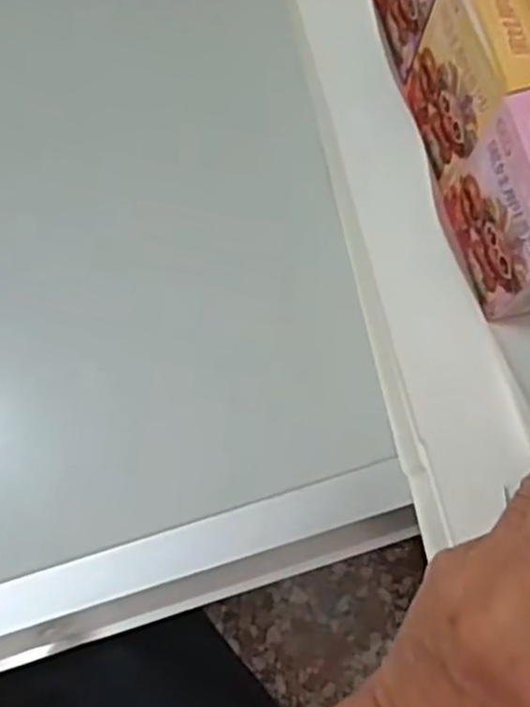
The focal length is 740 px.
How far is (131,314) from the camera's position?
1.810ft

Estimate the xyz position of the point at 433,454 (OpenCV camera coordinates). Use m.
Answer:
(0.079, 0.047, 0.358)

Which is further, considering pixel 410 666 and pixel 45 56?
pixel 45 56

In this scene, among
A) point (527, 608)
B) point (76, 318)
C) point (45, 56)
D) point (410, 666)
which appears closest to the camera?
point (527, 608)

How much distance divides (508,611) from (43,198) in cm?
40.5

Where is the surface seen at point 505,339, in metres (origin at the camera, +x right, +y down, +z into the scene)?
(0.114, -0.006, 0.365)

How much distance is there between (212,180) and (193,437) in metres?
0.195

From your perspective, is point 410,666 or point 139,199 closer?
point 410,666

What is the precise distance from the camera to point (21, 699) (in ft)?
1.519

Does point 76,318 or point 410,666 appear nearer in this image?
point 410,666

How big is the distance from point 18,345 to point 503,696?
38.9cm

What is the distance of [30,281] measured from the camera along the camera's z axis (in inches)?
20.24

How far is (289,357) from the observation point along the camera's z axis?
0.585 meters

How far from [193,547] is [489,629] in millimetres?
194

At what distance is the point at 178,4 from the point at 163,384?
0.879 ft

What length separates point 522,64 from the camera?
29.5 cm

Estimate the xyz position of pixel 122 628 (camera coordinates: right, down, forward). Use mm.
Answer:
(-80, 155, 413)

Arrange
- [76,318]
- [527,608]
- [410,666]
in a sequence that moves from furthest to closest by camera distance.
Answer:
[76,318] > [410,666] > [527,608]

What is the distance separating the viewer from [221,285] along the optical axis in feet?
1.877

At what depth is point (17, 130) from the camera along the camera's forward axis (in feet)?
1.601

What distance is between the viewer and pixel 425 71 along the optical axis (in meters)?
0.361

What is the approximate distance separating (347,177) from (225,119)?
0.184 meters

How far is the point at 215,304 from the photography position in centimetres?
57.3
